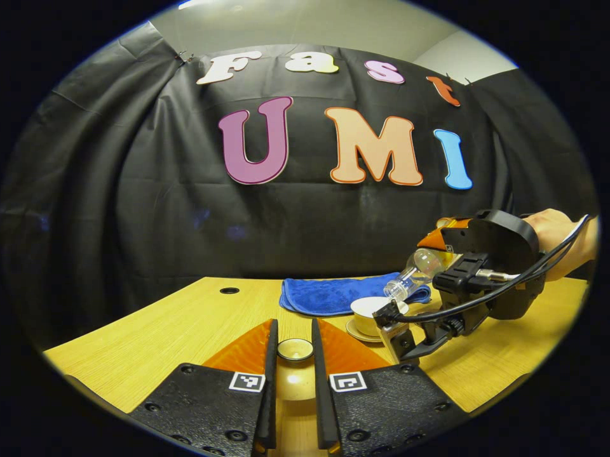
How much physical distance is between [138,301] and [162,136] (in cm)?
66.3

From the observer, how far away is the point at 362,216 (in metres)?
0.62

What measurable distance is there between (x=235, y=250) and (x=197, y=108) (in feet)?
2.17

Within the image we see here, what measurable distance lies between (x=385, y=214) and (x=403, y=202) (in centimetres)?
8.4

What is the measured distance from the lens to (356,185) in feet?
1.99

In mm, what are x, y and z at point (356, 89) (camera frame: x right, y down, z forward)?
(211, -624, 605)

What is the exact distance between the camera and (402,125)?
60.5 centimetres

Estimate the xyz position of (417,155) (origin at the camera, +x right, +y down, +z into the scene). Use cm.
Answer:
(40.7, -30.0, 61.0)

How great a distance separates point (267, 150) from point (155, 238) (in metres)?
0.48

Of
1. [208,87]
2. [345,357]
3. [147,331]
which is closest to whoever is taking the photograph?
[345,357]

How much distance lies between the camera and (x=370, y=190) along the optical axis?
0.61m

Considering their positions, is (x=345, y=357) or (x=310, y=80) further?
(x=310, y=80)

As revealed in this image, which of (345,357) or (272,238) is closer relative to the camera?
(345,357)

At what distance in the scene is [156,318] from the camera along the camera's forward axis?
0.26 metres

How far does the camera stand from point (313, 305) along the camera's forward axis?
36.8 centimetres

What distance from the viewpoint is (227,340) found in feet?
0.78

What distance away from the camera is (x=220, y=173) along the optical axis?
61.6 centimetres

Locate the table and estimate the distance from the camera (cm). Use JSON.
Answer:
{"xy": [175, 324], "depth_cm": 25.8}
